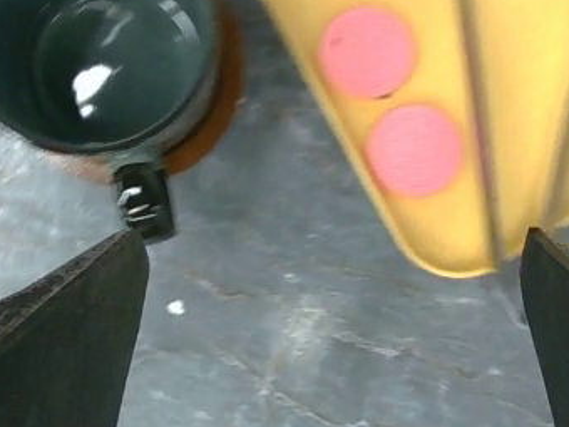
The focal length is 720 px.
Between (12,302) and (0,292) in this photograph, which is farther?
(0,292)

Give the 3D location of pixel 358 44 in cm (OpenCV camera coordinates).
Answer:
(3.6, -8.1, 33.9)

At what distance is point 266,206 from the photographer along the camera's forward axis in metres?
0.35

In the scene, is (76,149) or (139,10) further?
(139,10)

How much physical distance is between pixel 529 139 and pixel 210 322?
17.9 centimetres

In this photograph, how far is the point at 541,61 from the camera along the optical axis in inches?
13.77

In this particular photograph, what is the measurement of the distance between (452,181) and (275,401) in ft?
0.44

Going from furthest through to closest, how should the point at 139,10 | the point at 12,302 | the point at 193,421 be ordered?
the point at 193,421, the point at 139,10, the point at 12,302

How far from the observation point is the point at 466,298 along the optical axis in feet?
1.16

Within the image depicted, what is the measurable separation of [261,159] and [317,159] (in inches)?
1.04

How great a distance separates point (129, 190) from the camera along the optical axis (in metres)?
0.26

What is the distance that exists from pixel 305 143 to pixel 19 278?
14.5cm

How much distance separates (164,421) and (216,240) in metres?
0.09

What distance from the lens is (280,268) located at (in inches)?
13.69

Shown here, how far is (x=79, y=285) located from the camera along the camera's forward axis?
119 mm

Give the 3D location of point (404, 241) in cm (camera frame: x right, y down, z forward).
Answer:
(5.7, 1.3, 33.8)

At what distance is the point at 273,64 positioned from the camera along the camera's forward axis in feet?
1.14

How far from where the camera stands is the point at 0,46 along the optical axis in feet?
0.93

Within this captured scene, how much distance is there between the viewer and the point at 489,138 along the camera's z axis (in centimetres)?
34.7

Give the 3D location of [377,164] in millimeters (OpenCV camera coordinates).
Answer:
(45, -23, 340)

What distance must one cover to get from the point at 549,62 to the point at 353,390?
7.44 inches

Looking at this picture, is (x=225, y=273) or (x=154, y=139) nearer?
(x=154, y=139)

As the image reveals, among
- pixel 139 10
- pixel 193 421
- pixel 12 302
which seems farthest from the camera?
pixel 193 421
